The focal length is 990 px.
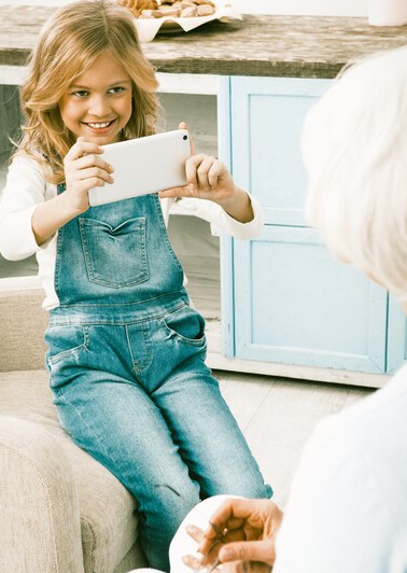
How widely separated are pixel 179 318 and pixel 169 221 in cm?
146

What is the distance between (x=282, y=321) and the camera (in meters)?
2.76

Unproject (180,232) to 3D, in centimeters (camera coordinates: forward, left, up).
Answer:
(329, 8, 18)

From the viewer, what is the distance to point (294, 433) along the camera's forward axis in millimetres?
2585

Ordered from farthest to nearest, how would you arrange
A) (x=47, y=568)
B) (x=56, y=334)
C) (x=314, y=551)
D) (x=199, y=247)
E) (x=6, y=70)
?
(x=199, y=247), (x=6, y=70), (x=56, y=334), (x=47, y=568), (x=314, y=551)

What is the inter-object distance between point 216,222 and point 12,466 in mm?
724

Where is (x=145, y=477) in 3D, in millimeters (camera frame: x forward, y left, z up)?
(1651, 96, -319)

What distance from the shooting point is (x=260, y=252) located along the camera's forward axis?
2.70 meters

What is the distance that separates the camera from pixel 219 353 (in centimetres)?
286

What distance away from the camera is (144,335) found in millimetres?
1812

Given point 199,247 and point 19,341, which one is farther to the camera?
point 199,247

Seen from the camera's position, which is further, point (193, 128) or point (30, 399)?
point (193, 128)

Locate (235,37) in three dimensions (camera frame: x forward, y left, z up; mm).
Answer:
(2741, -88, 689)

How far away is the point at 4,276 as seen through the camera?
3196mm

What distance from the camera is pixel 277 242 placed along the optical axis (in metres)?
2.68

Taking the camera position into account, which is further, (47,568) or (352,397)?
(352,397)

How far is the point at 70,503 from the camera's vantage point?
143 centimetres

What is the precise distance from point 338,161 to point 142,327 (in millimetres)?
985

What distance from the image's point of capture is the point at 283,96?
8.27 feet

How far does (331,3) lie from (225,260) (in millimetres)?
896

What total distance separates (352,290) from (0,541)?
4.81 feet

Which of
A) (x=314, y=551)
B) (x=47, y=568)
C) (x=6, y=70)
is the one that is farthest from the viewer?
(x=6, y=70)

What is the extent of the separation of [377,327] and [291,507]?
6.02ft
